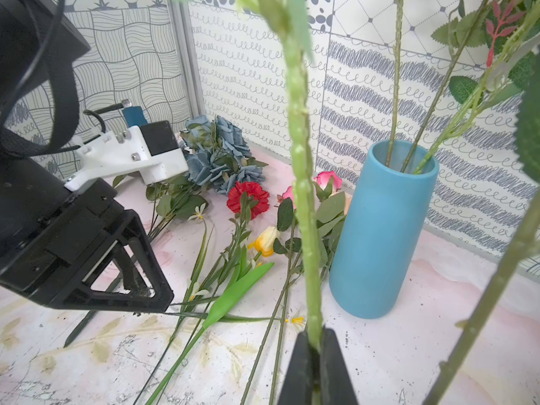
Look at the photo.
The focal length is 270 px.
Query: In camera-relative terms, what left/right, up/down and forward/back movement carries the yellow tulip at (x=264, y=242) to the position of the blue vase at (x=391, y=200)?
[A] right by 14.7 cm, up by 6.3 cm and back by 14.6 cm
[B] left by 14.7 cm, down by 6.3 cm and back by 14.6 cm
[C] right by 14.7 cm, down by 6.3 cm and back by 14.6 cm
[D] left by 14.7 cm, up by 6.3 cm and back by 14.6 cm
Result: [A] right by 14.7 cm, up by 6.3 cm and back by 14.6 cm
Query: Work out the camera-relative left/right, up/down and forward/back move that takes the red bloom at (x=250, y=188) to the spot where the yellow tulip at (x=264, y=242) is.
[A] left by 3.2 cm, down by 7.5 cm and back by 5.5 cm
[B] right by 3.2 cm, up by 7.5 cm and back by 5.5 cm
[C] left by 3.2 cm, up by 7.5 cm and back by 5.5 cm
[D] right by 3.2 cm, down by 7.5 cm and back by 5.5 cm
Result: [D] right by 3.2 cm, down by 7.5 cm and back by 5.5 cm
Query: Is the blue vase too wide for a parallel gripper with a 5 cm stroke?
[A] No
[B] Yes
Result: [B] Yes
